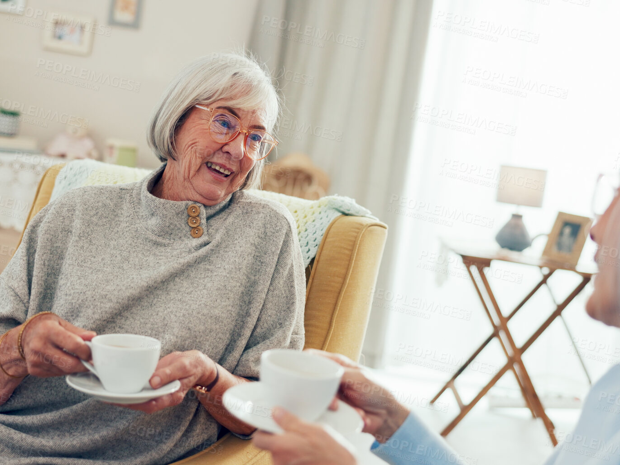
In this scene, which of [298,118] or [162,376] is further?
[298,118]

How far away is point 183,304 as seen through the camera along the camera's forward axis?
1197 mm

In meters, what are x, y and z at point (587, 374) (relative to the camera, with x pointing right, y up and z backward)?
(1.41, -0.72, -3.19)

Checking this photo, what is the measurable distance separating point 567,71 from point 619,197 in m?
2.77

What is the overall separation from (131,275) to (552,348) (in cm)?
275

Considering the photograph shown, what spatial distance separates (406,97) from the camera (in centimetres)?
334

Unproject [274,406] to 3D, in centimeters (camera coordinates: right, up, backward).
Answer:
(-4, -20, -70)

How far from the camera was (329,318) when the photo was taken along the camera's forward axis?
4.60 ft

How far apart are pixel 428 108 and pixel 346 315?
2.17 m

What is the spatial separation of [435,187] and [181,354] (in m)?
2.56

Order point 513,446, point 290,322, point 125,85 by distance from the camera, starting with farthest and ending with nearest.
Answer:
point 125,85 → point 513,446 → point 290,322

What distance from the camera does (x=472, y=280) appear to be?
2.77 m

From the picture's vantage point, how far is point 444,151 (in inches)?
131

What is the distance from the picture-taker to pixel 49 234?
1.22 meters

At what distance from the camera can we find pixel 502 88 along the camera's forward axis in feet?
10.7

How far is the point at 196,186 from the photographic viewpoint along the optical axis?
1.33 meters

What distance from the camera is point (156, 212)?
1282mm

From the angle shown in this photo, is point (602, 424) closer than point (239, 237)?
Yes

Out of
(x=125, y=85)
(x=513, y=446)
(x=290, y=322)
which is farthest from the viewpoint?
(x=125, y=85)

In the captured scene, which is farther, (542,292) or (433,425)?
(542,292)

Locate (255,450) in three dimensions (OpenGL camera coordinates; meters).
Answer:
(-0.11, -0.43, -1.18)

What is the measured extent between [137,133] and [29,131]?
23.0 inches

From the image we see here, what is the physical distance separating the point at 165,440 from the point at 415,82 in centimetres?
262
